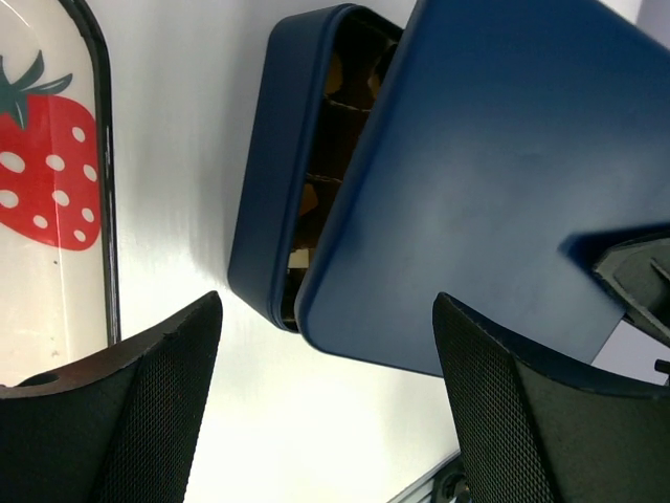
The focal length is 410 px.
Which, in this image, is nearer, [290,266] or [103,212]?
[103,212]

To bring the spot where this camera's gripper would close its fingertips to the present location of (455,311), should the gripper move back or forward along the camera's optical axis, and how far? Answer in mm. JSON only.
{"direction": "back", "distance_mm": 26}

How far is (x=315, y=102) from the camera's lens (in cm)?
20.8

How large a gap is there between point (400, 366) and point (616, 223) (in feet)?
0.427

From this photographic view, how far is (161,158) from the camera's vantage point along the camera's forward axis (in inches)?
8.72

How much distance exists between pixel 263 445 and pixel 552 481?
302 millimetres

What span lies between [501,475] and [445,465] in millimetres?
560

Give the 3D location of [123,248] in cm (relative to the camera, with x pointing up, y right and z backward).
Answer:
(0.3, -11.6, -22.2)

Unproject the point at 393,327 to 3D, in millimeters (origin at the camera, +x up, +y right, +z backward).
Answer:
(-35, 27, -194)

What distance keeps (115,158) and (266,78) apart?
9.6cm

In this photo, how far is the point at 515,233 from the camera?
0.623ft

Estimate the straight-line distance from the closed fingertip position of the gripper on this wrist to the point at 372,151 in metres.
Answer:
0.062

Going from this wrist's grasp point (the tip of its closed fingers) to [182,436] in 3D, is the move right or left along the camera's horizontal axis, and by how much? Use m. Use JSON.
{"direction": "left", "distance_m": 0.037}

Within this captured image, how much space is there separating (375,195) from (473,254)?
57 millimetres

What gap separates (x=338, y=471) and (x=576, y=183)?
14.00 inches

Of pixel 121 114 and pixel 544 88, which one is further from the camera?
pixel 121 114

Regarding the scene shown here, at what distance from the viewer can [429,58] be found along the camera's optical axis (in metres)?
0.151

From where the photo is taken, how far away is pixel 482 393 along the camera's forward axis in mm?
101

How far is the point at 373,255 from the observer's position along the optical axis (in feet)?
0.576

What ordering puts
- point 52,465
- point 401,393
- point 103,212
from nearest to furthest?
point 52,465 < point 103,212 < point 401,393

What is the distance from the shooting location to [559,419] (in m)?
0.067

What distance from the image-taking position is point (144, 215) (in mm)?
224

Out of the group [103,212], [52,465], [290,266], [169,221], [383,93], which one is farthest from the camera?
[290,266]

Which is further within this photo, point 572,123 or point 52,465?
point 572,123

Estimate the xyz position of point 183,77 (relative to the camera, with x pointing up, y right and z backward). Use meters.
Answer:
(0.094, -0.081, -0.217)

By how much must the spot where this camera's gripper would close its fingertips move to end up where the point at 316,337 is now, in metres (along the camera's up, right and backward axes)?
(-0.020, -0.005, -0.036)

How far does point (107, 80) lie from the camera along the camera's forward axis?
185mm
